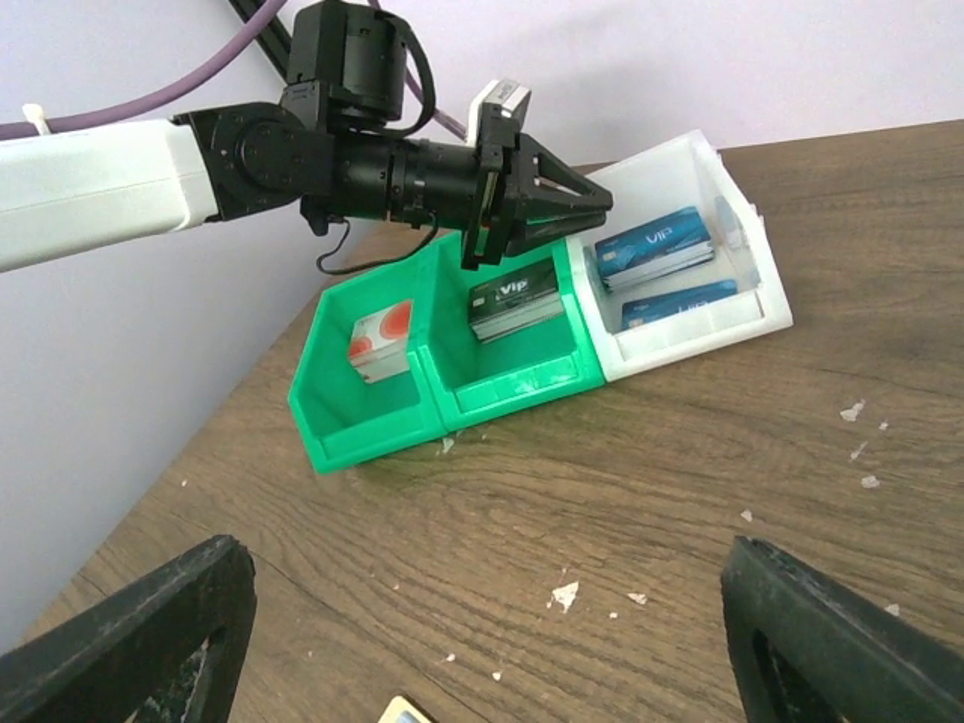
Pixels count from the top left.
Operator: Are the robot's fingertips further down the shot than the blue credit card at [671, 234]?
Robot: Yes.
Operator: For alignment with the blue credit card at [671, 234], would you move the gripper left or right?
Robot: right
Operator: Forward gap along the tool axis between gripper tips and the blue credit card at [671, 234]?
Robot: 16.0 in.
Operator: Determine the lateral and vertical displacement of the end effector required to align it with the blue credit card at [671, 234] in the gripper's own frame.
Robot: Right: 5.9 in, down: 1.5 in.
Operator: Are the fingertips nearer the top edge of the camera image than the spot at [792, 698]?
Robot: Yes.
